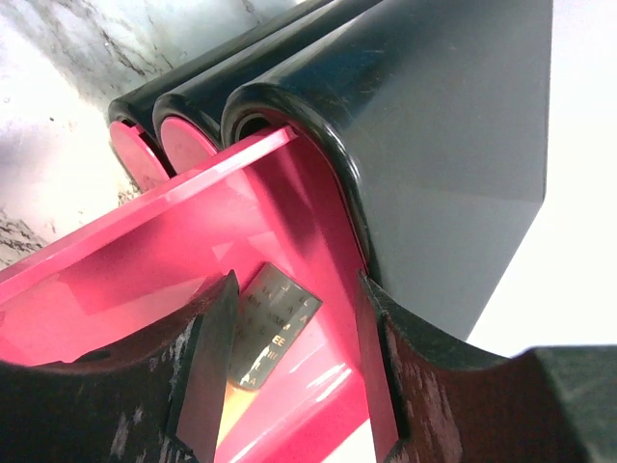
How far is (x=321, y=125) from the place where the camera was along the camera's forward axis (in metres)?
0.111

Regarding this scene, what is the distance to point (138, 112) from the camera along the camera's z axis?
0.619 ft

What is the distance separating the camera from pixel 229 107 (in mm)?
131

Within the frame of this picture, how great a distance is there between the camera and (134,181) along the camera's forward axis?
24.5 centimetres

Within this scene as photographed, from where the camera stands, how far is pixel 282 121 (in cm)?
11.8

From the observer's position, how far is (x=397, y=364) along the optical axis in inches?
3.15

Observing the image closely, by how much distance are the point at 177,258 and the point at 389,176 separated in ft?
0.272

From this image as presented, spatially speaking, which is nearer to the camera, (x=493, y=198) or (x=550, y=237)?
(x=493, y=198)

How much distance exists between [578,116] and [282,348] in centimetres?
32.9

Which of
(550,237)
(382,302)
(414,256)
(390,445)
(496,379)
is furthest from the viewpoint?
(550,237)

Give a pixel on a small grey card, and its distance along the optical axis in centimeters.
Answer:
(275, 323), 14.9 centimeters

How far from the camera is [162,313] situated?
0.146 m

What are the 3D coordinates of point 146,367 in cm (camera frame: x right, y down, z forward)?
(-3.0, 2.4, 6.8)

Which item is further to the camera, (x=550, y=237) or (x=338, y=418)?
(x=550, y=237)

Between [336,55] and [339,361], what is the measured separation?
0.534 feet

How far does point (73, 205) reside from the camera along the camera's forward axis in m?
0.223

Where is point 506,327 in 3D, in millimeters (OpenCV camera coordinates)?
(184, 88, 353)

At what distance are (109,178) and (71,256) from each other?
0.489 ft

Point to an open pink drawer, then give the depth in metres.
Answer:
(174, 241), 0.138 metres
